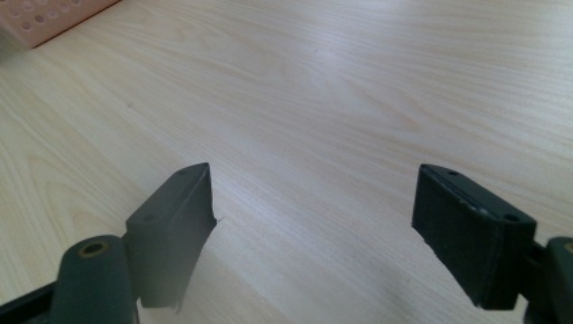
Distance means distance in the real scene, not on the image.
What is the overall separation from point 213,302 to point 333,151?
0.107m

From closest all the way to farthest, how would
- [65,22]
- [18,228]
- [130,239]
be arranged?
[130,239], [18,228], [65,22]

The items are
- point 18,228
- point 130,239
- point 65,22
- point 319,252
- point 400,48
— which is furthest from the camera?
point 65,22

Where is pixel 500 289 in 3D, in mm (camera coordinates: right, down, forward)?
(51, 30, 69)

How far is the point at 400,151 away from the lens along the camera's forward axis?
0.175 metres

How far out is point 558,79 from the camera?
18.8 cm

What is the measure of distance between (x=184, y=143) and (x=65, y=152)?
0.323ft

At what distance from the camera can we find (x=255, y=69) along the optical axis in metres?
0.246

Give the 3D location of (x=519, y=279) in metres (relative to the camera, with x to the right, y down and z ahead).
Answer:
(0.054, 0.027, 0.068)

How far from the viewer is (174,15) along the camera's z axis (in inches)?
13.13

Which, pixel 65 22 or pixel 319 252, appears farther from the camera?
pixel 65 22

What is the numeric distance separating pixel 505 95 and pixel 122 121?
0.906 feet

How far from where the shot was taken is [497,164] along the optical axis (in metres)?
0.159

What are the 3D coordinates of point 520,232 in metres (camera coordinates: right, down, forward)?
(0.051, 0.015, 0.064)

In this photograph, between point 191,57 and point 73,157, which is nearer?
point 73,157

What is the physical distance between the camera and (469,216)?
0.073 meters

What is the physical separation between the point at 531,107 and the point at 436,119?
56 millimetres

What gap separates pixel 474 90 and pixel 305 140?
118 mm

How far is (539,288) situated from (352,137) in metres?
0.132

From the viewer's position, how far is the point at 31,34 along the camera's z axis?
335mm

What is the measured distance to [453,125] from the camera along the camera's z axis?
0.180 m

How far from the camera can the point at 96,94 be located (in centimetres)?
26.4
